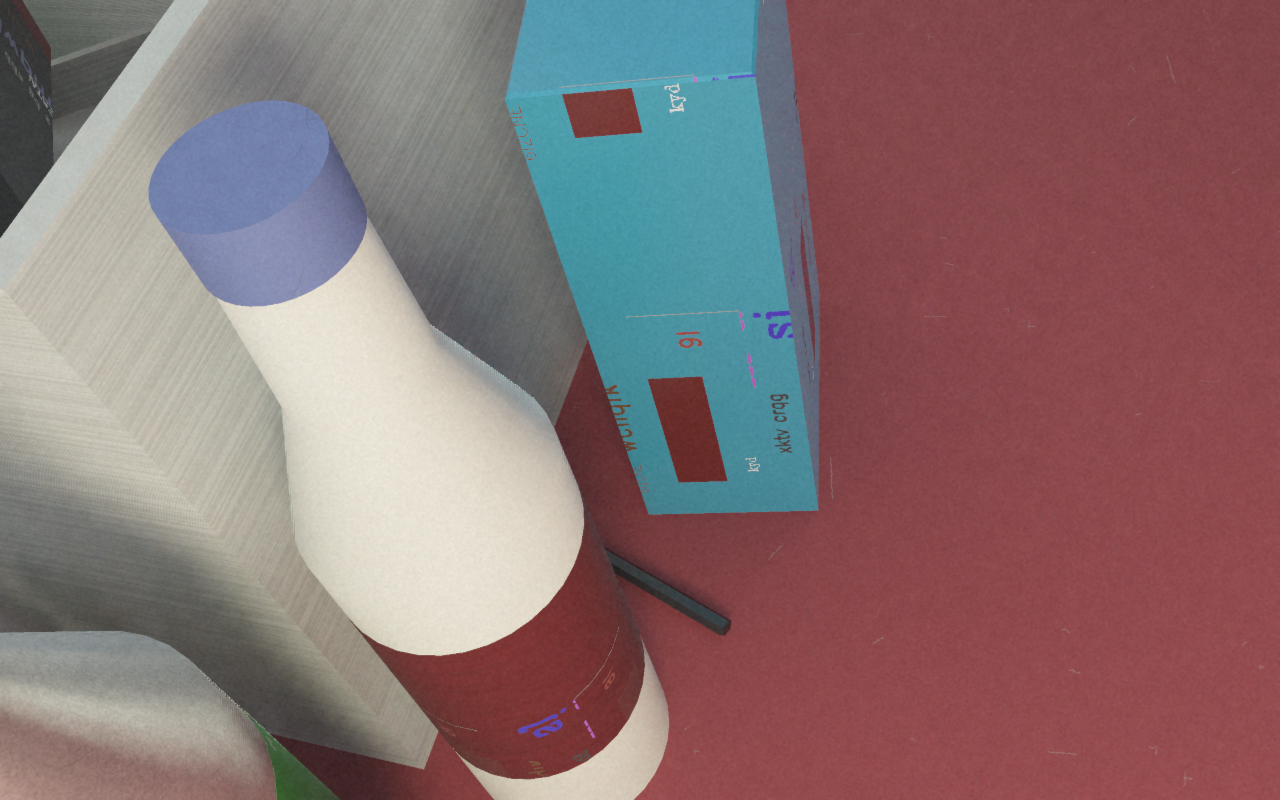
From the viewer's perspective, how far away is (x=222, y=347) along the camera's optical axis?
27.1 centimetres

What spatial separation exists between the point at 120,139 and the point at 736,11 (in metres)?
0.133

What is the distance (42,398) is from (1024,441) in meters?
0.293

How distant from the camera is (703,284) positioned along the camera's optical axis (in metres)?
0.330

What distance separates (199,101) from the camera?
0.255 meters

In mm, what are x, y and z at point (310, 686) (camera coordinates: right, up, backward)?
(-89, -78, -350)

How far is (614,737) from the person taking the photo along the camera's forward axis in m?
0.339

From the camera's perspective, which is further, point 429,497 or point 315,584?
point 315,584

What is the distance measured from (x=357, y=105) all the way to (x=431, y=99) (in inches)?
1.46

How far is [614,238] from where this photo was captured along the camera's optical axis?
319mm

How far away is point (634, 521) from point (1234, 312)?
0.211 metres

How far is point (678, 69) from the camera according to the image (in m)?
0.279

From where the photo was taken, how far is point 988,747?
360 millimetres

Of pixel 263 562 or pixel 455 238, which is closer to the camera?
pixel 263 562

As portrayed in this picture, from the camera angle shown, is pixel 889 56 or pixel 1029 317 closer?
pixel 1029 317

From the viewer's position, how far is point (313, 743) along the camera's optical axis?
15.72 inches

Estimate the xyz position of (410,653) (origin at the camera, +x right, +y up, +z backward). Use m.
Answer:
(-0.050, -0.055, -0.280)

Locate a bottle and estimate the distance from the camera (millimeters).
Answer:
[417,471], 244 millimeters
